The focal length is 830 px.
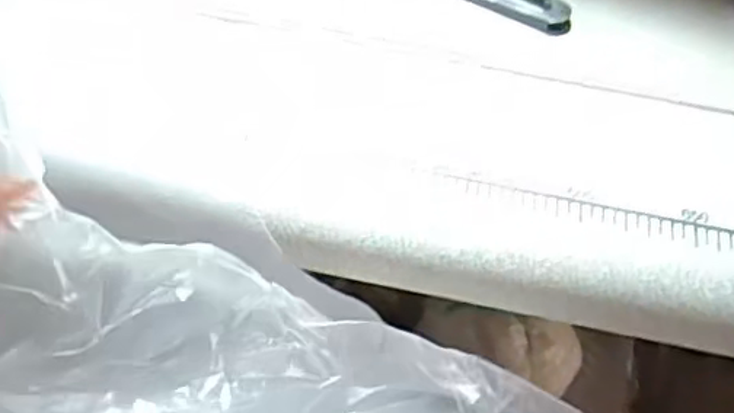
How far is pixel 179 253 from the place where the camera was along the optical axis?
219mm

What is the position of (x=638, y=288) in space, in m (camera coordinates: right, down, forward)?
(0.116, 0.036, 0.361)

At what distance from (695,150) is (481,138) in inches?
3.87

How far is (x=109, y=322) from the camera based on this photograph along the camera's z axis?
0.20 m

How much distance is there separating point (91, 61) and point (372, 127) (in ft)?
0.45

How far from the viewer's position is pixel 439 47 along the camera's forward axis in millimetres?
405

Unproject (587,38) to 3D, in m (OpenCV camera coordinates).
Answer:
(0.108, -0.082, 0.422)

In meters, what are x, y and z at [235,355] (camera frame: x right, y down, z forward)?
(-0.038, 0.043, 0.234)

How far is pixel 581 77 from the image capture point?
1.317ft

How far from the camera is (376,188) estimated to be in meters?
0.37

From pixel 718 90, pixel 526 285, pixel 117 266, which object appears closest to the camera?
pixel 117 266

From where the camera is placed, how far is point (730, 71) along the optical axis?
0.42 metres

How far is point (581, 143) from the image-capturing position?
381 mm

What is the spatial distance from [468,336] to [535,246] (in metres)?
0.19

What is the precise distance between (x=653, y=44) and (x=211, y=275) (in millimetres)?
284

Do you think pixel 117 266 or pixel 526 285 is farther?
pixel 526 285

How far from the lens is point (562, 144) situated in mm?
380

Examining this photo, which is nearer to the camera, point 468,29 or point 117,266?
point 117,266

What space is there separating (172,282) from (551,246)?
194 millimetres

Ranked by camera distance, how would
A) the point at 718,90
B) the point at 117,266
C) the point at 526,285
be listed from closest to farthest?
1. the point at 117,266
2. the point at 526,285
3. the point at 718,90

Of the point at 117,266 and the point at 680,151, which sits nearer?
the point at 117,266

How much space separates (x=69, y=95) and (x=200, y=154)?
6.6 cm

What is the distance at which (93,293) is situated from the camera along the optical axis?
0.20 meters
